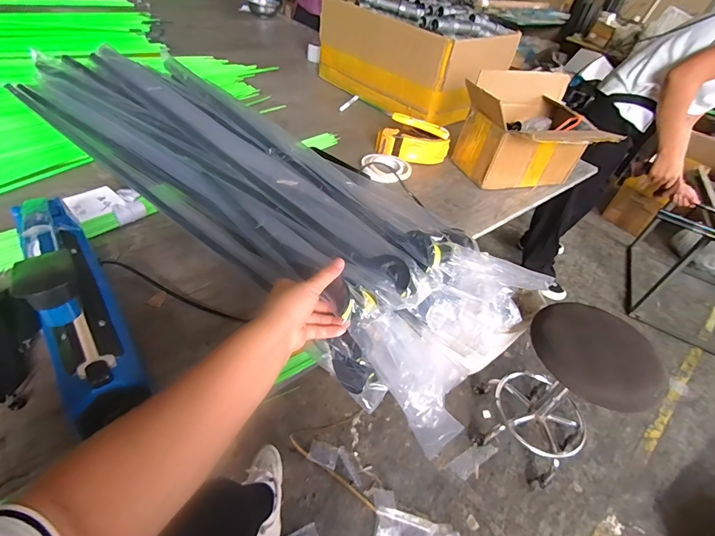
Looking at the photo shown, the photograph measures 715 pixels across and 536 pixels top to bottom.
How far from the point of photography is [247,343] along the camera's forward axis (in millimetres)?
349

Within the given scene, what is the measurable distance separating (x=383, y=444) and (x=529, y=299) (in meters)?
0.637

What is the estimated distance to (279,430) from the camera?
113.6 centimetres

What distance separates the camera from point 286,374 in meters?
1.073

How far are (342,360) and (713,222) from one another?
5.595 ft

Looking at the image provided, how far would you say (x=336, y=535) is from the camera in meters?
0.981

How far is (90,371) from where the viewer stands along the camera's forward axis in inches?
12.92

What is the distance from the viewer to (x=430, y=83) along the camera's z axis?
0.943m

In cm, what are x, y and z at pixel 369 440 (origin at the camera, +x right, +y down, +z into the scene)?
(3.8, 53.3, 117.5)

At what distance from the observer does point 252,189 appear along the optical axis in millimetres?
585

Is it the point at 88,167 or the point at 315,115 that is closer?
the point at 88,167

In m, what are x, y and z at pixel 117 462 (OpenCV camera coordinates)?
(-0.169, 0.137, 0.267)

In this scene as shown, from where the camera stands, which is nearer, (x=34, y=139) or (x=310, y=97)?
(x=34, y=139)

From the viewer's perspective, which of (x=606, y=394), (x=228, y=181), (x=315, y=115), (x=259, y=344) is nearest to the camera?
(x=259, y=344)

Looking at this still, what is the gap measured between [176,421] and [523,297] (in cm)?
112.0

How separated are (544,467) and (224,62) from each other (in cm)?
155.9

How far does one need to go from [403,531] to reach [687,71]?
1.481 m

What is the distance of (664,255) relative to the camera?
2.032 m

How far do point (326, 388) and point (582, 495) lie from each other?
821 millimetres

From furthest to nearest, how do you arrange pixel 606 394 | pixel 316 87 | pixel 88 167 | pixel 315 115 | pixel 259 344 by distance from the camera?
pixel 316 87 > pixel 315 115 > pixel 606 394 > pixel 88 167 > pixel 259 344

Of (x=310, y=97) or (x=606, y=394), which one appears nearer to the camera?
(x=606, y=394)

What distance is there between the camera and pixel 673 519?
1.082 m

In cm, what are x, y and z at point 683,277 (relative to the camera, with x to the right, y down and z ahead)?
(163.2, 4.7, 190.3)
